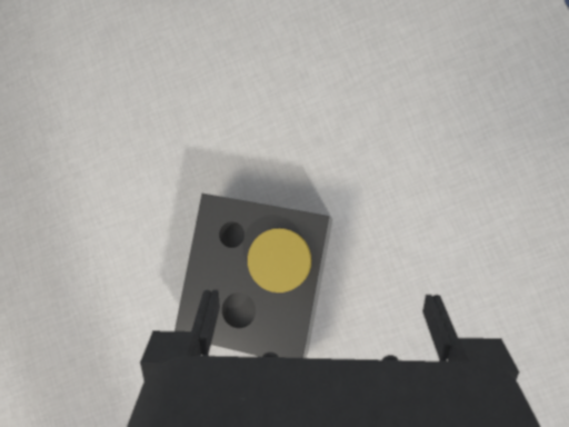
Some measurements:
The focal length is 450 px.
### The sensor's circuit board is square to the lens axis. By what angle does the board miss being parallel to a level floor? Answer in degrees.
10

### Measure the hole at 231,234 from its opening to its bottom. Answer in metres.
0.021

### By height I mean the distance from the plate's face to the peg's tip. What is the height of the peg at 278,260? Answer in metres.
0.011

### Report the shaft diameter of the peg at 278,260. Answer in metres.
0.051

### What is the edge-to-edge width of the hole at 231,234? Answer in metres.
0.023

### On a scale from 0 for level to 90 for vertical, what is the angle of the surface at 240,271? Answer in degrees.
0

